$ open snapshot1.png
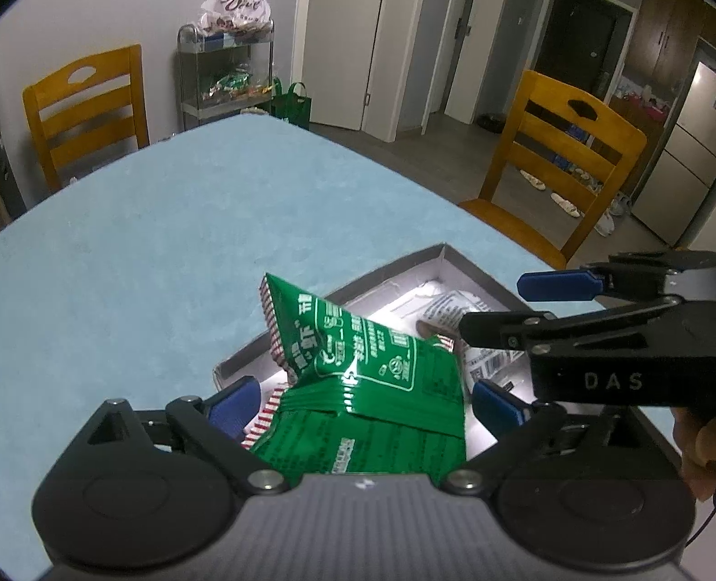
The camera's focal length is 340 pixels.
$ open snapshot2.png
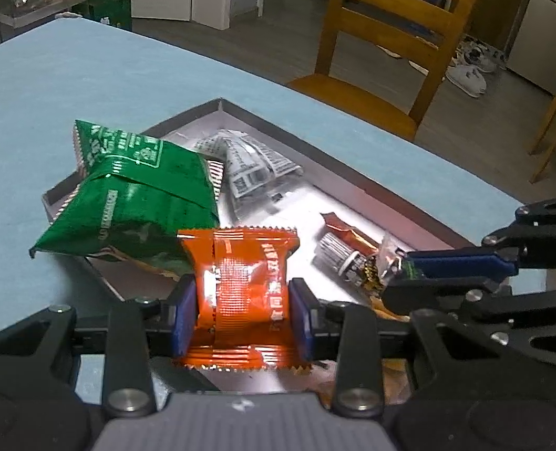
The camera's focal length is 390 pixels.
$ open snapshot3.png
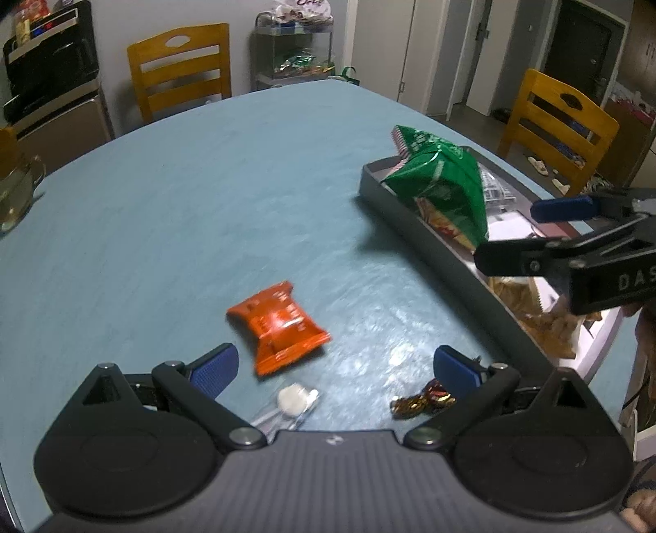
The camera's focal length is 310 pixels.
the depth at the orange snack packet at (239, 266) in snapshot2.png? 154mm
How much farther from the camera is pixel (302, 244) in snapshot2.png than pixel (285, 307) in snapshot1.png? 172mm
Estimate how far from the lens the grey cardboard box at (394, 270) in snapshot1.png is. 237mm
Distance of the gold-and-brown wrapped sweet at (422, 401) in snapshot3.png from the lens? 187mm
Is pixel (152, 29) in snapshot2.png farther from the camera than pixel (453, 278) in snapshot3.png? Yes
